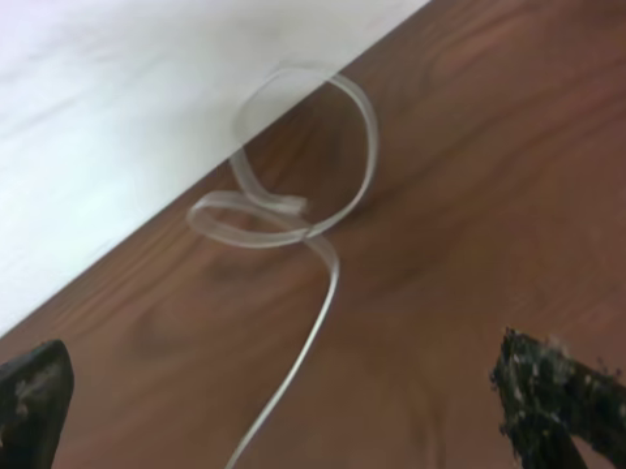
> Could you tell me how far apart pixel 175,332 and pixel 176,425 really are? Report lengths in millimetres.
Around 63 mm.
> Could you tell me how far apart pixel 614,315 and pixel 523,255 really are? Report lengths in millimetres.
Around 55 mm.
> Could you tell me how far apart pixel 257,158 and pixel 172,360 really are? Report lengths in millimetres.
Around 166 mm.
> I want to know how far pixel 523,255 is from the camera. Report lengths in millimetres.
Close to 269 mm.
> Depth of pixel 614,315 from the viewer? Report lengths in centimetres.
24.9 cm or so.
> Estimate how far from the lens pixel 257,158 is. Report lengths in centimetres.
I'd estimate 33.5 cm.
